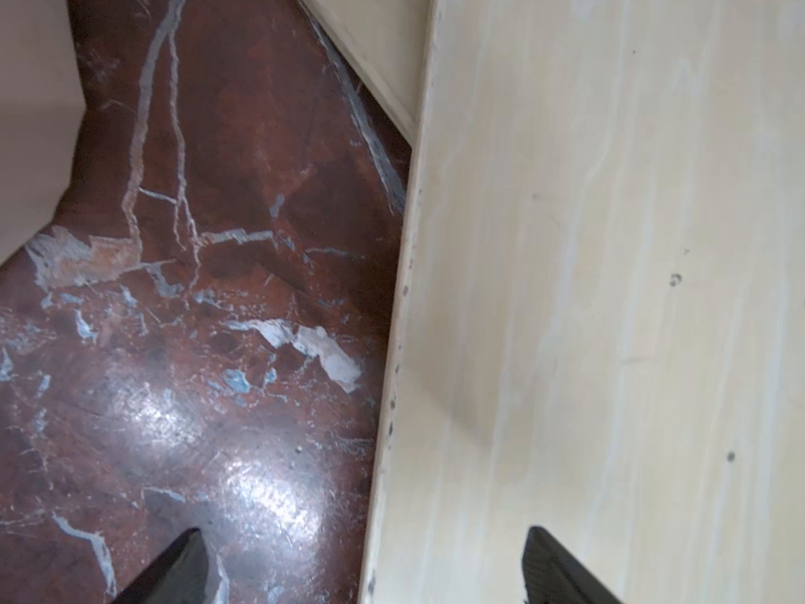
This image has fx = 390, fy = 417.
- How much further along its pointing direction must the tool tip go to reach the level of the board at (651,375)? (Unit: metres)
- about 0.060 m
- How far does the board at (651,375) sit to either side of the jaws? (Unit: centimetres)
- right: 10.9 cm
